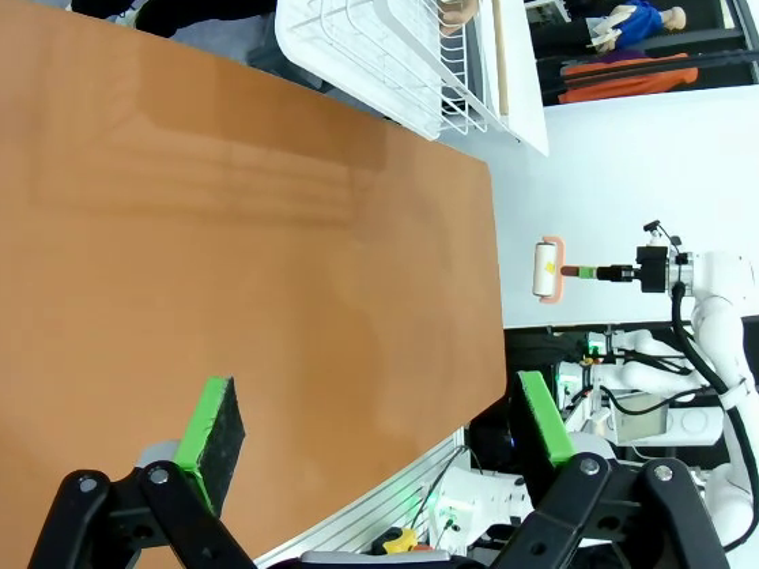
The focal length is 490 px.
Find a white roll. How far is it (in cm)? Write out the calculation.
Position in the image: (547, 252)
Endpoints: (545, 242), (545, 296)
Apparent size = 296 - 242 = 54 px
Actual size ≈ 10.8 cm
Depth = focal length * actual size / apparent size = 490 * 10.8 / 54 = 98.0 cm
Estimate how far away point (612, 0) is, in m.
2.696
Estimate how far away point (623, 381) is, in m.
2.010
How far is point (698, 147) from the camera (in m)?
1.615
